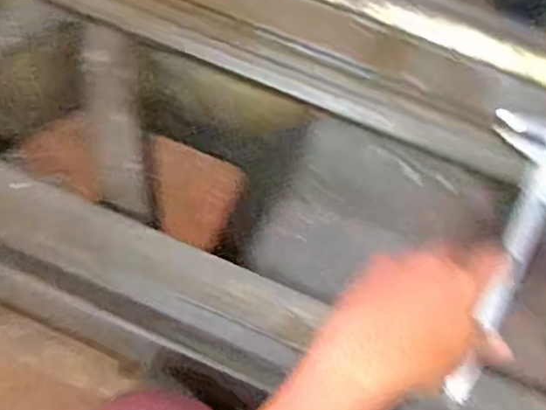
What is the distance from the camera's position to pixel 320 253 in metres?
0.75

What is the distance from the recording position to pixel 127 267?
63.6 centimetres

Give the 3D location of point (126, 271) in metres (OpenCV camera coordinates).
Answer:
(-0.141, 0.065, 0.634)

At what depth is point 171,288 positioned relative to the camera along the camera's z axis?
63.4cm

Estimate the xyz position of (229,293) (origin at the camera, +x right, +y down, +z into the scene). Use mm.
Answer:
(-42, 86, 632)

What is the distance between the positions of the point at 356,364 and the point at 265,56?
0.42 m

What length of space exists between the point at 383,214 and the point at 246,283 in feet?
0.65

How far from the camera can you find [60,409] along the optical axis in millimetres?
1454

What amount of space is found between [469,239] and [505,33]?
0.30m

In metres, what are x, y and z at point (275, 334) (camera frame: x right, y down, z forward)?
(0.002, 0.121, 0.610)

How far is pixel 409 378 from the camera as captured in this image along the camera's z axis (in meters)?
0.37

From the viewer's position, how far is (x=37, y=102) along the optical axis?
86.2 cm

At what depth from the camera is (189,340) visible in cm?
61.2

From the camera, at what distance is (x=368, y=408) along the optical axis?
0.37 meters

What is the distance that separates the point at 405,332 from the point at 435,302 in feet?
0.09

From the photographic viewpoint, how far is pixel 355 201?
751 millimetres

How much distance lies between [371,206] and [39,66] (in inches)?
17.87
